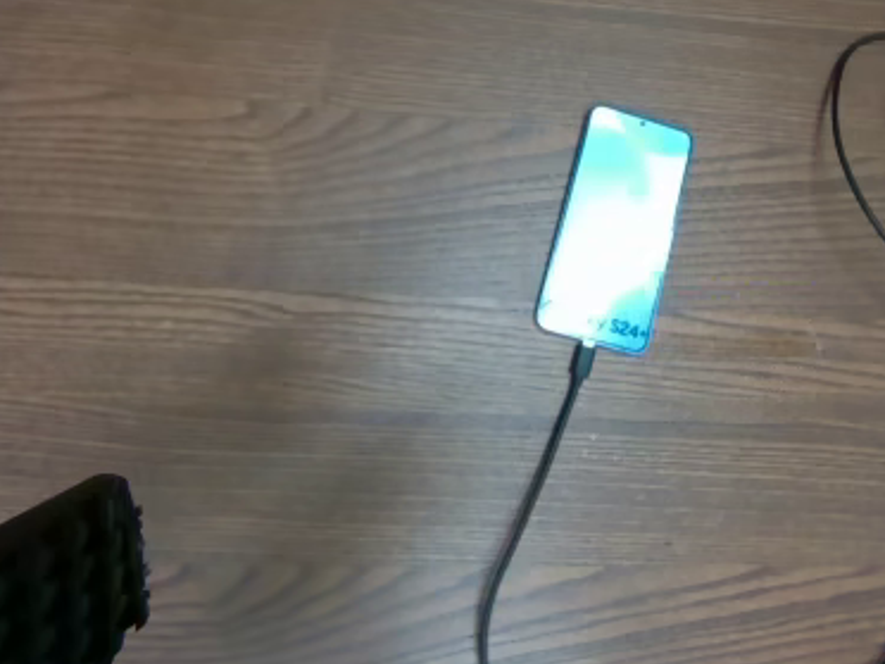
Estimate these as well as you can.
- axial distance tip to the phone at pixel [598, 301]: 14.4 in
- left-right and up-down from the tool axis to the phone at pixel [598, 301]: right by 2.2 in, down by 7.2 in
